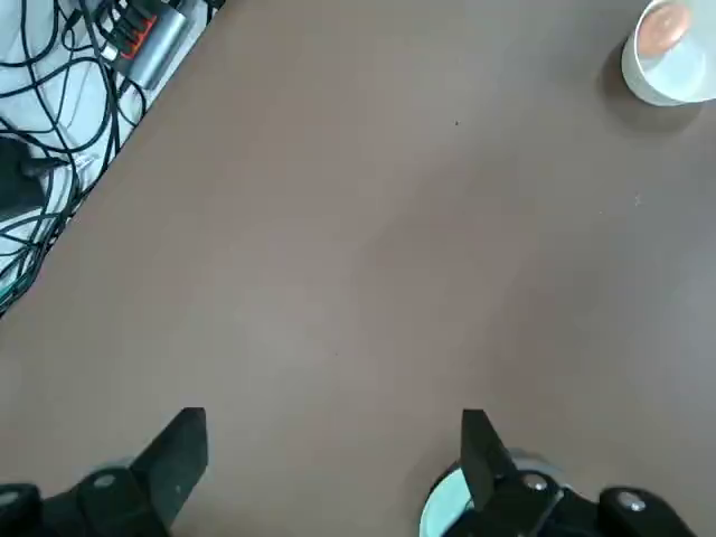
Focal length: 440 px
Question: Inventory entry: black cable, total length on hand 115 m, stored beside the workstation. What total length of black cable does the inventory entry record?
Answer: The inventory entry records a total length of 115 m.

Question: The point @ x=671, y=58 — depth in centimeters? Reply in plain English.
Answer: It's about 47.6 centimetres away.

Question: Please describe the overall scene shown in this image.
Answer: The view looks down on a smooth, brownish-grey surface that is largely empty. A white container with an orange-brown, egg-shaped item is at the upper right, and a tangle of dark cables lies on a white area at the upper left. Black gripper parts are visible along the bottom edge, with a pale turquoise rounded object partly hidden behind the one on the right.

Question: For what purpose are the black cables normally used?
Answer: Carrying power or data

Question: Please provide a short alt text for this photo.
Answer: A robot's black gripper fingers extend over a mostly bare brownish surface, with a white container and tangled cables near the upper corners.

